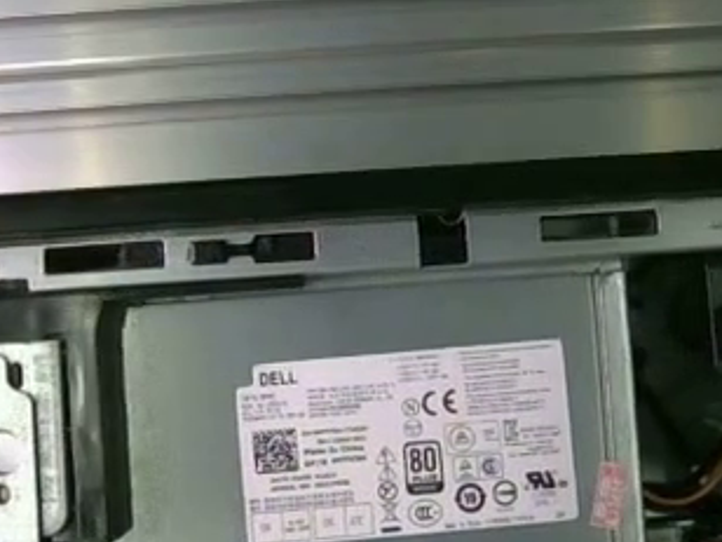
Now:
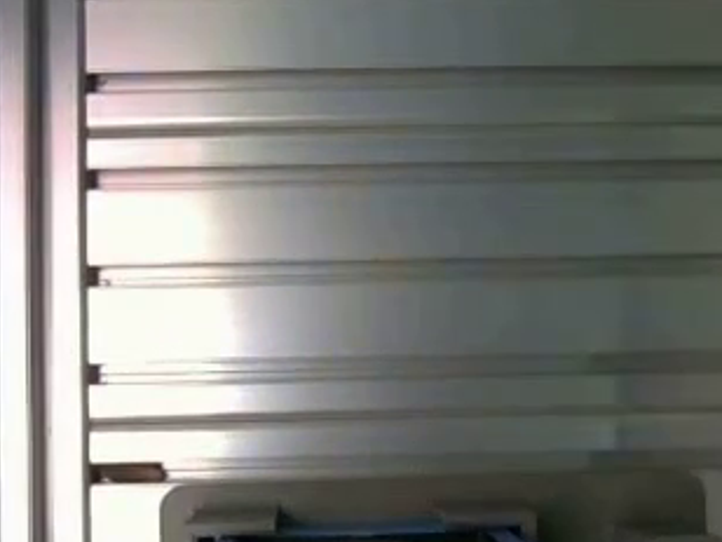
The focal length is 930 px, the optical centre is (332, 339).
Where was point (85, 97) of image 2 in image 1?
out of view
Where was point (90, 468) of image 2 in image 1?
out of view
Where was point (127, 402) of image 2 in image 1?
out of view
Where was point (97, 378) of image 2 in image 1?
out of view
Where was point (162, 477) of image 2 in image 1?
out of view
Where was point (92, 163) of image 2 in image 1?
out of view
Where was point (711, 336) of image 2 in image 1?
out of view
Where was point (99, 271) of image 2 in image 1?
out of view
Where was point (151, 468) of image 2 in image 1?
out of view
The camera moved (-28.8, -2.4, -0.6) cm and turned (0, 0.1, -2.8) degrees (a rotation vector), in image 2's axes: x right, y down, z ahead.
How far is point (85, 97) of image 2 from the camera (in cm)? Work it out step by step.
Match in image 1: out of view, so can't triangulate
Estimated depth ≈ 37.9 cm
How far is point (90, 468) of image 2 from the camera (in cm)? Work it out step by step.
Match in image 1: out of view, so can't triangulate
Estimated depth ≈ 37.2 cm
